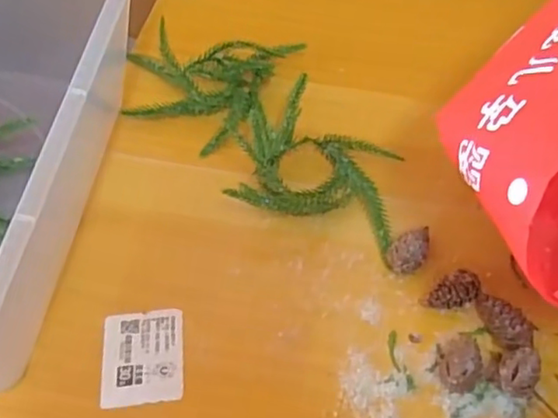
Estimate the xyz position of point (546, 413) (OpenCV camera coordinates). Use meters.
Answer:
(0.153, 0.117, 0.344)

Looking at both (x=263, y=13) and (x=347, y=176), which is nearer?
(x=347, y=176)

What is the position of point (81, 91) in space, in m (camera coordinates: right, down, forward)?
(-0.100, -0.060, 0.320)

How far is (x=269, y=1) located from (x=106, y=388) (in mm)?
382

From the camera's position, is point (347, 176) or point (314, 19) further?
point (314, 19)

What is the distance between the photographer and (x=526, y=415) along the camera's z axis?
0.35m

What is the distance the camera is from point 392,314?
0.39m

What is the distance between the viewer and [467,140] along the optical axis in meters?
0.31

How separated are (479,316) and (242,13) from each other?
1.170 feet

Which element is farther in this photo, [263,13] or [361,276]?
[263,13]

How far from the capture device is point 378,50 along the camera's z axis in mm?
573

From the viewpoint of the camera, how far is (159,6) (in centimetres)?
56.6

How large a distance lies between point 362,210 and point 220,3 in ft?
0.89

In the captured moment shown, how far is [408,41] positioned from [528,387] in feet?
1.12

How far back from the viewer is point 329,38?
22.87 inches

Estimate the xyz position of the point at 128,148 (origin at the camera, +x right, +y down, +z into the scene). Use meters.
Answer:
(-0.112, -0.045, 0.467)

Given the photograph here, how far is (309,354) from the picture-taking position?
1.231 ft

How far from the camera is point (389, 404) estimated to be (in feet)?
1.16

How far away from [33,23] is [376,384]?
1.542ft

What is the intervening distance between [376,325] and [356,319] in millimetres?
13

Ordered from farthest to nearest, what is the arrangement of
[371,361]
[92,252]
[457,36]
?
[457,36]
[92,252]
[371,361]

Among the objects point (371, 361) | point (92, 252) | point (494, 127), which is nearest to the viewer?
point (494, 127)

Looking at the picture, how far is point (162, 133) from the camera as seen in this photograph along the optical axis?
1.558ft
